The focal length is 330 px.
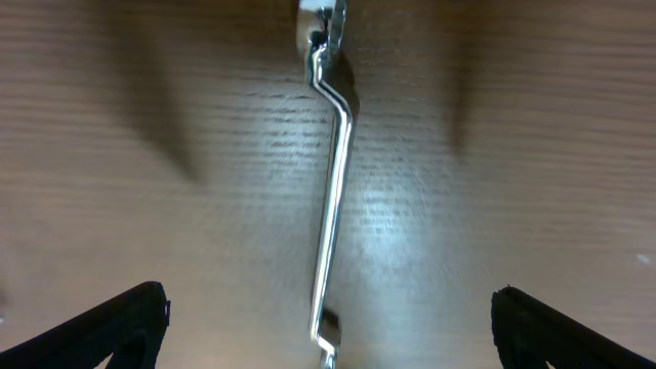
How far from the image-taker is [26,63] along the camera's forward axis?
97 mm

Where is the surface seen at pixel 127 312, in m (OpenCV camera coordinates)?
(-0.048, 0.030, 0.078)

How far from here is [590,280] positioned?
0.153 metres

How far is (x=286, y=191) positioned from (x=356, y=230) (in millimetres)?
33

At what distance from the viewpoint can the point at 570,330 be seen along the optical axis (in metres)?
0.068

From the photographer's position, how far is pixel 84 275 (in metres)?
0.146

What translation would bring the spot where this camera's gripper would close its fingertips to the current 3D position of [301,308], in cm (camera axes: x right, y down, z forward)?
(-1.3, 2.6, 6.5)

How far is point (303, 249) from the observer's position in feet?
0.457

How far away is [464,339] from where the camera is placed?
177 mm

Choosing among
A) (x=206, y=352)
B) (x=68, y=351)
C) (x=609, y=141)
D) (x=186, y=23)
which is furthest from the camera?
(x=206, y=352)

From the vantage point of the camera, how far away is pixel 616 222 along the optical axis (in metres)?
0.134

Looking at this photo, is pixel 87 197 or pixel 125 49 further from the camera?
pixel 87 197

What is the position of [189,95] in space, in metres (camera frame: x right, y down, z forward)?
(-0.044, -0.028, 0.103)

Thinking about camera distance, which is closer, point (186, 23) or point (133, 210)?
point (186, 23)

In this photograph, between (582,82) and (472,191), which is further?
(472,191)

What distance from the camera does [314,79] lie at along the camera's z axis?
0.100 meters

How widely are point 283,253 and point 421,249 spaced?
0.058 meters

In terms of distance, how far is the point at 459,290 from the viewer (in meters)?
0.155

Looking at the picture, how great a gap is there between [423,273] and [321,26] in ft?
0.360

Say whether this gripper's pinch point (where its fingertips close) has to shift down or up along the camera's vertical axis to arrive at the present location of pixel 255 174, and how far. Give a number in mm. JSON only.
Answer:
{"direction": "up", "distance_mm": 37}

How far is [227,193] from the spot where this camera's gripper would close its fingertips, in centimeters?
5.6

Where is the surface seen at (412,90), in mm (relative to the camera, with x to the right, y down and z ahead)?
(26, -29, 103)

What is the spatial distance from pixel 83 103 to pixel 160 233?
0.180 ft

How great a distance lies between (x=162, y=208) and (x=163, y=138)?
30 mm

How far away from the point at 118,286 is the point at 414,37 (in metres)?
0.160

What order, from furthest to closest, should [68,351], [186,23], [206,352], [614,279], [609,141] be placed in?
[206,352] > [614,279] > [609,141] > [186,23] > [68,351]

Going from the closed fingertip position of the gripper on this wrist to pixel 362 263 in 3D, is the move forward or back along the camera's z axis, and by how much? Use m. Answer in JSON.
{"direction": "forward", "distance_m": 0.049}
